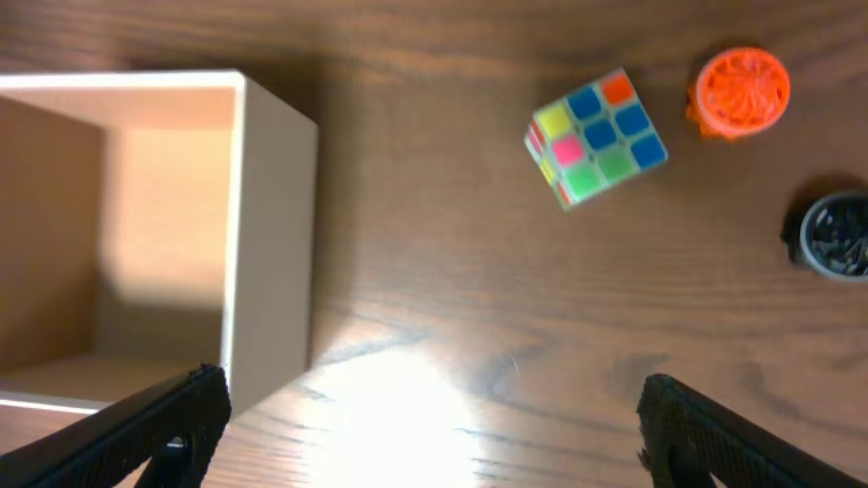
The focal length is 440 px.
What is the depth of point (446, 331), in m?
0.308
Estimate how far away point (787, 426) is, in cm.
27.4
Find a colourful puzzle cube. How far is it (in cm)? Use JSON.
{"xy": [592, 140], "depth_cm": 24.2}
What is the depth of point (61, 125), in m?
0.298
